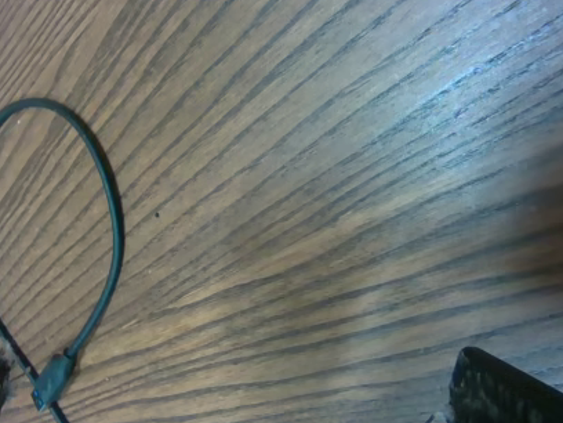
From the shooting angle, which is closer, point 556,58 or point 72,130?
point 556,58

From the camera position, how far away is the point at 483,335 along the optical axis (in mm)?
129

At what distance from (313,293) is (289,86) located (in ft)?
0.222

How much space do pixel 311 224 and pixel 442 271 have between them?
0.041m

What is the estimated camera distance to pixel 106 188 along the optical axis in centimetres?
18.6

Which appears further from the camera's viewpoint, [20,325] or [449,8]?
[20,325]

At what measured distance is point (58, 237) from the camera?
0.690 ft

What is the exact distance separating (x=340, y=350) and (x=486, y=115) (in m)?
0.083

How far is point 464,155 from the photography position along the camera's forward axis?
0.123m

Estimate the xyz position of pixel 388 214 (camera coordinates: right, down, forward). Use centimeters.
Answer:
(3.1, 0.1, 13.5)

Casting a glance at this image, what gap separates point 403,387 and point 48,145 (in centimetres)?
18.2

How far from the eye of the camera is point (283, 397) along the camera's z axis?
0.535 ft

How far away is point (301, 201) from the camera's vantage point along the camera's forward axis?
147mm

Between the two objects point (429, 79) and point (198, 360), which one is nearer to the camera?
point (429, 79)

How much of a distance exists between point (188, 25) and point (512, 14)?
101 mm

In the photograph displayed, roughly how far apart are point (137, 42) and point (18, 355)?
0.194 metres

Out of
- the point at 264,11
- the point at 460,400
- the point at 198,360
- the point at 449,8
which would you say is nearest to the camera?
the point at 460,400

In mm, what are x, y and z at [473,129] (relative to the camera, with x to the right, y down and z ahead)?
(50, -21, 121)

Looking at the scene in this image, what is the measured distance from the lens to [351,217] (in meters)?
0.141

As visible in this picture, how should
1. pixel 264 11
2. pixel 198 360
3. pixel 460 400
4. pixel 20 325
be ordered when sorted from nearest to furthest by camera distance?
1. pixel 460 400
2. pixel 264 11
3. pixel 198 360
4. pixel 20 325

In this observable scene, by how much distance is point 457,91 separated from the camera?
12.2 centimetres

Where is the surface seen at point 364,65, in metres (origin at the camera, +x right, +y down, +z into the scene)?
(0.024, -0.042, 0.131)

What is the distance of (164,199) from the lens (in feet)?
0.572
